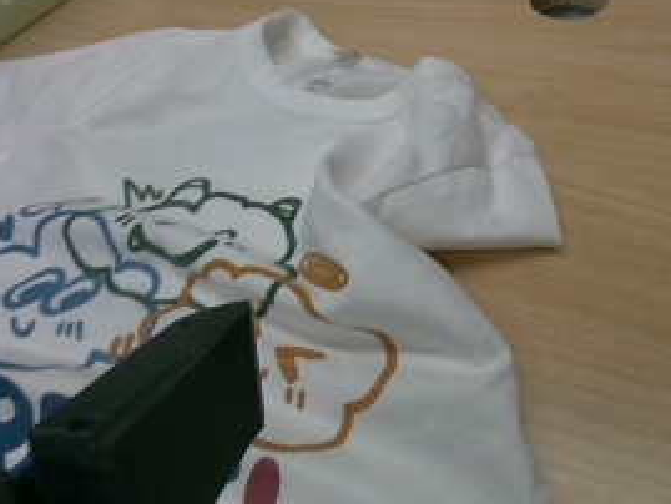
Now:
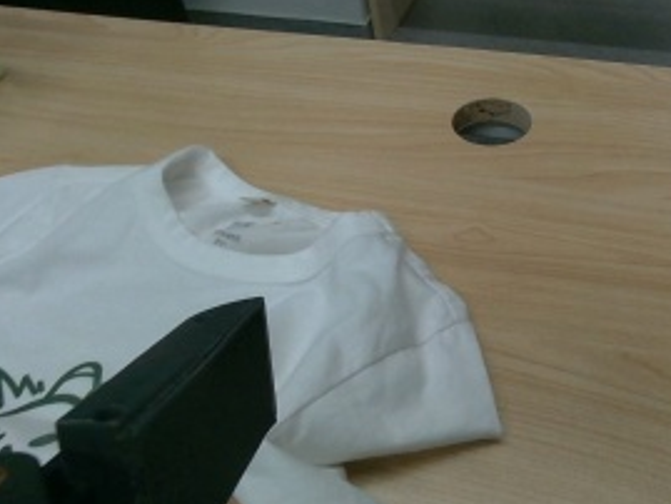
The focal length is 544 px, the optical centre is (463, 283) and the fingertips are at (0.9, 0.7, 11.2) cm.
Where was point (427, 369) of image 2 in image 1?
[496, 187]
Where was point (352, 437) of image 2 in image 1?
[428, 223]
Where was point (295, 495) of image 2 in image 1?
[378, 246]
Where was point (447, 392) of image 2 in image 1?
[513, 206]
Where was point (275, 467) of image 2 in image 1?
[361, 222]
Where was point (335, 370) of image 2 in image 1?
[415, 170]
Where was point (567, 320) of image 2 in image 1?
[630, 162]
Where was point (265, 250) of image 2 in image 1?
[352, 95]
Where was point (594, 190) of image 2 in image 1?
[667, 58]
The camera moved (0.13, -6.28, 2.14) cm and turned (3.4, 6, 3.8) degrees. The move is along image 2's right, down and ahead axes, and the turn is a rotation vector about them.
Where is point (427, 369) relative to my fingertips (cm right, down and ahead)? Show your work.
In image 1: (496, 187)
Lens distortion: small
With the camera's turn undone = (496, 187) rotated by (-3.4, -6, -3.8) degrees = (434, 220)
Shift in y = 220 - 369 = -149 px
Pixels from centre = 220 - 283 = -63 px
Depth = (focal length * move down - pixels from centre * move ahead) / shift = (544 * (-6.28) - (-63) * 2.14) / (-149) = (-3416.32 - (-134.82)) / (-149) = -3281.5 / (-149) = 22.0 cm
Right of the camera = (x - centre x) * depth / focal length = (427 - 463) * 22.0 / 544 = -1.5 cm
Down from the camera = (y - centre y) * depth / focal length = (369 - 283) * 22.0 / 544 = 3.5 cm
Offset = (right, down, depth) - fingertips = (-1.5, 3.5, 22.0) - (0.9, 0.7, 11.2) = (-2.4, 2.8, 10.8) cm
If I closed now, would that point be between the fingertips? no
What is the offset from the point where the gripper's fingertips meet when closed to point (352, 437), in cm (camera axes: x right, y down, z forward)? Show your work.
In image 1: (428, 223)
Lens distortion: small
With the camera's turn undone = (428, 223) rotated by (-3.4, -6, -3.8) degrees = (368, 259)
Shift in y = 259 - 437 = -178 px
Pixels from centre = 259 - 283 = -24 px
Depth = (focal length * move down - pixels from centre * move ahead) / shift = (544 * (-6.28) - (-24) * 2.14) / (-178) = (-3416.32 - (-51.36)) / (-178) = -3364.96 / (-178) = 18.9 cm
Right of the camera = (x - centre x) * depth / focal length = (352 - 463) * 18.9 / 544 = -3.9 cm
Down from the camera = (y - centre y) * depth / focal length = (437 - 283) * 18.9 / 544 = 5.4 cm
Offset = (right, down, depth) - fingertips = (-3.9, 5.4, 18.9) - (0.9, 0.7, 11.2) = (-4.8, 4.7, 7.7) cm
If I closed now, would that point be between the fingertips? no
